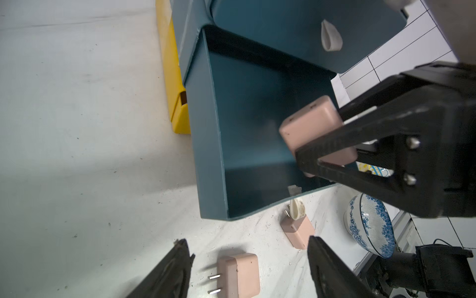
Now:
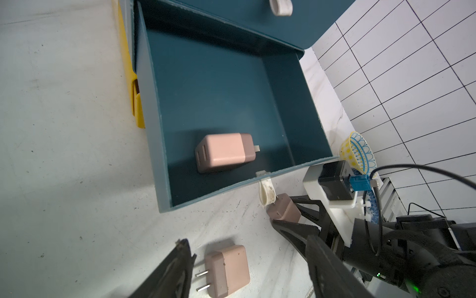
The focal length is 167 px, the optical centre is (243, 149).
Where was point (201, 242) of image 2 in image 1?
[215, 245]
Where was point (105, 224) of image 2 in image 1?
[132, 214]
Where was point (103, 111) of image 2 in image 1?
[140, 108]
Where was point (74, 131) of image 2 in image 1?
[114, 124]
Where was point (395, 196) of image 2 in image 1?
[411, 226]
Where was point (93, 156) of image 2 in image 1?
[128, 148]
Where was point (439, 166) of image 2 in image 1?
hidden
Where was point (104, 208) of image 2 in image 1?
[132, 199]
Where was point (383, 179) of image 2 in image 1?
hidden
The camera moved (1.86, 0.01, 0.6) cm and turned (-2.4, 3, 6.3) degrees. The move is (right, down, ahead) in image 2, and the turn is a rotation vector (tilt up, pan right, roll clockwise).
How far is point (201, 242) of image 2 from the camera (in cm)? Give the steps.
In image 1: (215, 245)
Lens distortion: small, but non-square pixels can throw off triangulation
Depth: about 20.9 cm
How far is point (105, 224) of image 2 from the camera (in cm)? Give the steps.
In image 1: (132, 214)
Lens distortion: small
Without the rotation = (132, 214) rotated by (2.4, -3, -6.3) degrees = (129, 221)
Parallax in x = 129 - 105 = 24 px
Pixels from centre = 129 - 243 = -114 px
Depth = (focal length * move right - pixels from centre * move ahead) / parallax = (167 * 1.86 - (-114) * 0.6) / 24 = (310.62 - (-68.4)) / 24 = 379.02 / 24 = 15.8 cm
